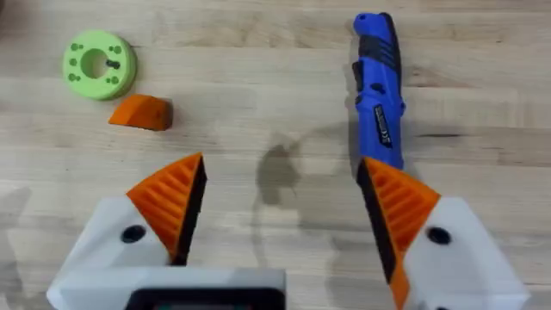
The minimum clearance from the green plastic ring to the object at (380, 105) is 10.6 inches.
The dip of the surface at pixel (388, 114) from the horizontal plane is 17°.
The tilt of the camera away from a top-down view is 5°.
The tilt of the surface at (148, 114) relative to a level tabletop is 84°.
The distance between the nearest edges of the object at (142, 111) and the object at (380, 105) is 8.8 inches.
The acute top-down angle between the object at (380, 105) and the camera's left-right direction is 88°.
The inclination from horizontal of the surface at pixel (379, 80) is 10°.
